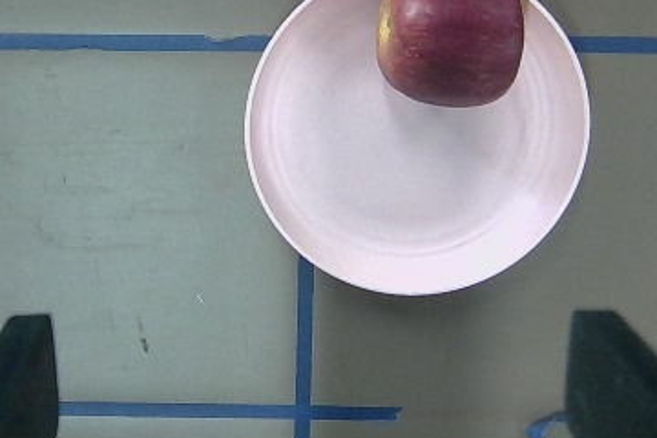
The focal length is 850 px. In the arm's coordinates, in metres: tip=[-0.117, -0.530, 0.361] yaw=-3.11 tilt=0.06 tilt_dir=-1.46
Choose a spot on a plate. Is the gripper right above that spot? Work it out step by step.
Plate: at (417, 214)
Going straight down, the gripper lands at: (284, 105)
Offset right in the picture ≈ 0.081 m
Offset up in the picture ≈ -0.069 m
Picture right, in the arm's axes = (cos(yaw), sin(yaw)) = (cos(-3.11), sin(-3.11)) = (-1.000, -0.032)
Picture up, in the arm's axes = (-sin(yaw), cos(yaw)) = (0.032, -1.000)
Move = offset right × picture right + offset up × picture up = 0.081 × (-1.000, -0.032) + (-0.069) × (0.032, -1.000) = (-0.083, 0.066) m
Target = tip + move = (-0.117, -0.530) + (-0.083, 0.066) = (-0.200, -0.464) m
Length of the move = √((-0.083)² + 0.066²) = 0.106 m
Lined up (within 0.02 m)? 0.106 ≥ 0.02, so no
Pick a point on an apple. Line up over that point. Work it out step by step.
Apple: at (448, 33)
Going straight down, the gripper lands at: (284, 105)
Offset right in the picture ≈ 0.081 m
Offset up in the picture ≈ 0.044 m
Picture right, in the arm's axes = (cos(yaw), sin(yaw)) = (cos(-3.11), sin(-3.11)) = (-1.000, -0.032)
Picture up, in the arm's axes = (-sin(yaw), cos(yaw)) = (0.032, -1.000)
Move = offset right × picture right + offset up × picture up = 0.081 × (-1.000, -0.032) + 0.044 × (0.032, -1.000) = (-0.080, -0.047) m
Target = tip + move = (-0.117, -0.530) + (-0.080, -0.047) = (-0.197, -0.577) m
Length of the move = √((-0.080)² + (-0.047)²) = 0.093 m
Already lined up (within 0.02 m)? 0.093 ≥ 0.02, so no
